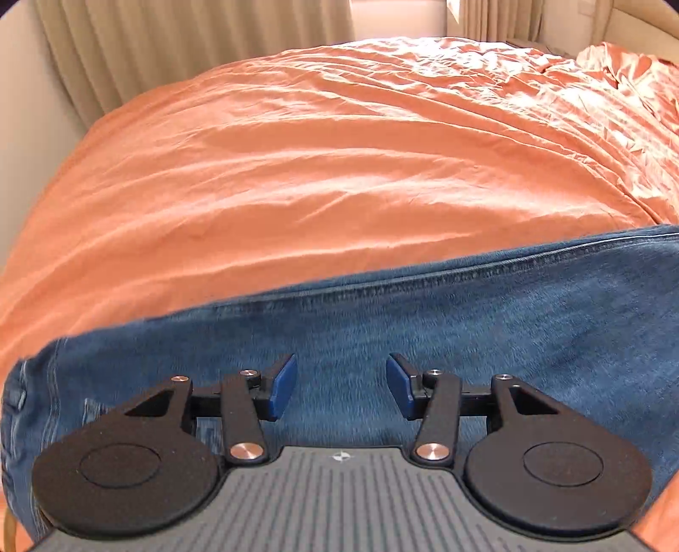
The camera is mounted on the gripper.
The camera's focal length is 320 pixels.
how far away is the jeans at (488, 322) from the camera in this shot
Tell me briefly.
20.9 cm.
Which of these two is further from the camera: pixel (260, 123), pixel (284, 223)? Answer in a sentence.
Pixel (260, 123) is the more distant one.
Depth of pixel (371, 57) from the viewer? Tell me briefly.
Depth: 60.1 cm.
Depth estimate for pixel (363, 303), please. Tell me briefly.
About 22.4 cm from the camera.
